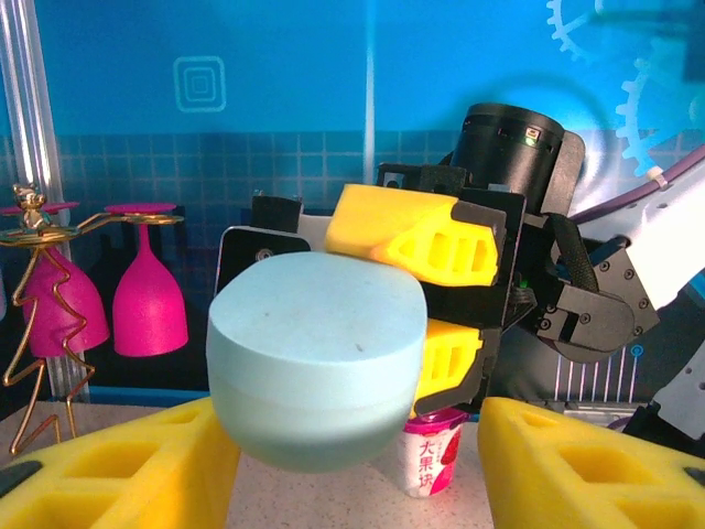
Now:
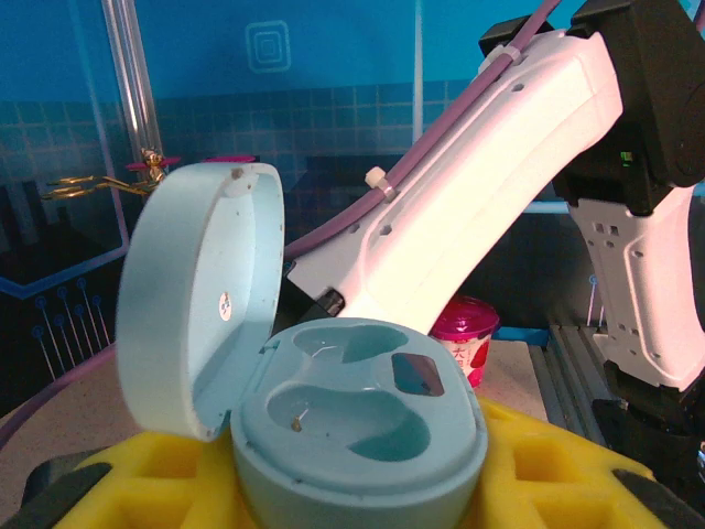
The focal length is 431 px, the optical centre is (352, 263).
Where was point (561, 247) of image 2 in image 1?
hidden
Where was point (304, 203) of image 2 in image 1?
hidden
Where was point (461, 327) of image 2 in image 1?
[429, 418]
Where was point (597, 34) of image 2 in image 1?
out of view
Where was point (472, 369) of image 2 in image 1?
[442, 467]
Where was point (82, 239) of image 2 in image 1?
out of view
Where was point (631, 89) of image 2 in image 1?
out of view
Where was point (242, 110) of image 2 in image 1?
[166, 153]
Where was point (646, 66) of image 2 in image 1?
out of view
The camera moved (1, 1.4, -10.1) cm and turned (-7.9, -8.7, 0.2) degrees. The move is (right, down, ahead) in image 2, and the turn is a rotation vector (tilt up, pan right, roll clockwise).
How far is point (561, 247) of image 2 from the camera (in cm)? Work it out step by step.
Same point in image 1: hidden, so can't triangulate
Depth ≈ 68.7 cm
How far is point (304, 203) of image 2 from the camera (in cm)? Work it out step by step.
Same point in image 1: hidden, so can't triangulate
Depth ≈ 77.5 cm
